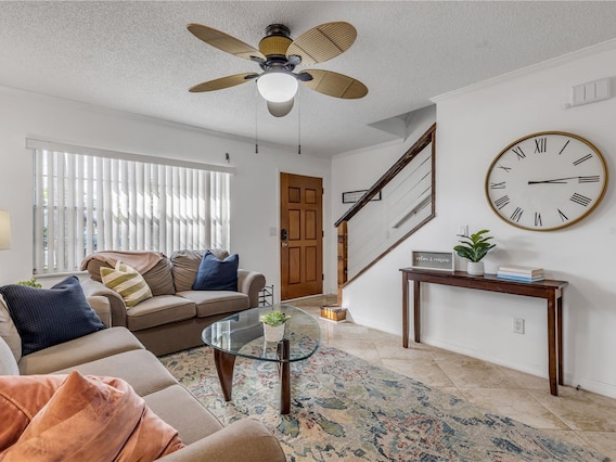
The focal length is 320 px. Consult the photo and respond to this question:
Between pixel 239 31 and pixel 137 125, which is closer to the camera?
pixel 239 31

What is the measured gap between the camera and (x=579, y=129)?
7.71ft

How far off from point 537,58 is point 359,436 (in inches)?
113

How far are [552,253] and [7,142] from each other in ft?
15.2

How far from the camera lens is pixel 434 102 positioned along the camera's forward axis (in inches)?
124

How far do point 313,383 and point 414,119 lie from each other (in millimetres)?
3517

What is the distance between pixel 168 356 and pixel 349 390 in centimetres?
163

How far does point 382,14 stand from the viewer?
6.16 feet

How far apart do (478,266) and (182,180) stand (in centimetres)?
333

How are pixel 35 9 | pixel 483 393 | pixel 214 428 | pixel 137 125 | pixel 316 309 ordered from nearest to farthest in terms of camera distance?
1. pixel 214 428
2. pixel 35 9
3. pixel 483 393
4. pixel 137 125
5. pixel 316 309

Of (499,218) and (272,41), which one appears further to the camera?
(499,218)

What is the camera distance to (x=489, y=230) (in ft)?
9.11

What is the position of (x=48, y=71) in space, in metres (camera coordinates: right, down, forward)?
(-2.04, -1.25, 2.46)

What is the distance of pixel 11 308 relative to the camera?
1.72m

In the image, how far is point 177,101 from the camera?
308 centimetres

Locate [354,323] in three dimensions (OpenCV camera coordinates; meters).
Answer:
(0.55, 1.11, 3.84)

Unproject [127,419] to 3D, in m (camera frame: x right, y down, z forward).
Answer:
(-0.46, 0.48, 0.80)

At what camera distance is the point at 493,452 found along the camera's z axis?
1639mm

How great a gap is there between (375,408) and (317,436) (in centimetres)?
47

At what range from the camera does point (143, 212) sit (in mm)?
3580

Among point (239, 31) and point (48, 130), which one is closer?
point (239, 31)

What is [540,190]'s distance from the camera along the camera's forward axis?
2.51 meters

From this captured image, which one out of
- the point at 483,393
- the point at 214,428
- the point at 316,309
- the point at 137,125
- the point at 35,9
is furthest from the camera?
the point at 316,309
